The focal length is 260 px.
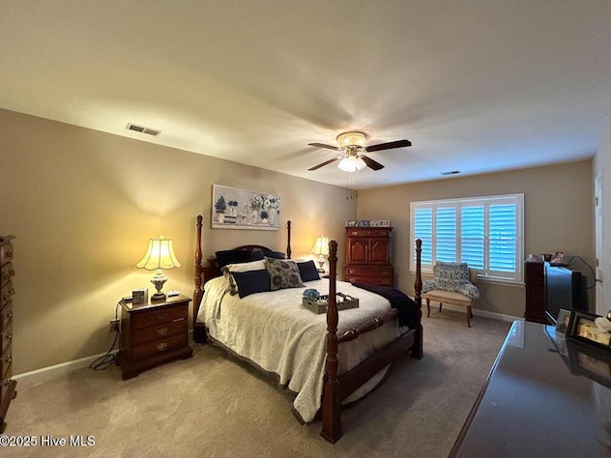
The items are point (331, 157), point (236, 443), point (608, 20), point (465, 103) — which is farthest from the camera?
point (331, 157)

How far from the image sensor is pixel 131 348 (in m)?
2.54

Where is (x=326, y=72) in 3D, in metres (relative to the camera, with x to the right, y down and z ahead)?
(0.14, -1.06, 1.74)

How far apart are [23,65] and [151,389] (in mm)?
2667

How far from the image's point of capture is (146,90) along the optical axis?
6.54ft

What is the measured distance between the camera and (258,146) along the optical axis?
3213 millimetres

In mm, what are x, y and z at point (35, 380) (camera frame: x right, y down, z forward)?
(-2557, 1433, 2417)

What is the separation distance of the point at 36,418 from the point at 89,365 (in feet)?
2.59

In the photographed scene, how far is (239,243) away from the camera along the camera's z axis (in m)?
3.98

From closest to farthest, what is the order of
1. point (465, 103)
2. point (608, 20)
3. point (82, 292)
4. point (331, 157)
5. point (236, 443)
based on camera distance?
point (608, 20), point (236, 443), point (465, 103), point (82, 292), point (331, 157)

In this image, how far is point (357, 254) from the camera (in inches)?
213

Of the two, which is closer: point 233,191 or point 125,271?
point 125,271

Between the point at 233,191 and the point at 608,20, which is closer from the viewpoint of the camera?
the point at 608,20

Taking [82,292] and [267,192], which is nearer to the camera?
[82,292]

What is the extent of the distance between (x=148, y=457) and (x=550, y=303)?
3972mm

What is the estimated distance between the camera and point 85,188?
8.86 ft

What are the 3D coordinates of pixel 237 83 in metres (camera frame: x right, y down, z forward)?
(-0.50, -1.07, 1.89)

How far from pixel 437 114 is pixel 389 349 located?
223 centimetres

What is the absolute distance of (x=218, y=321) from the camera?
9.87ft

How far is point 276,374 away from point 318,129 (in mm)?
2391

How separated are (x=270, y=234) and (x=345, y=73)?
302cm

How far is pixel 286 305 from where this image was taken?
250 centimetres

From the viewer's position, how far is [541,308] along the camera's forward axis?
3.57 metres
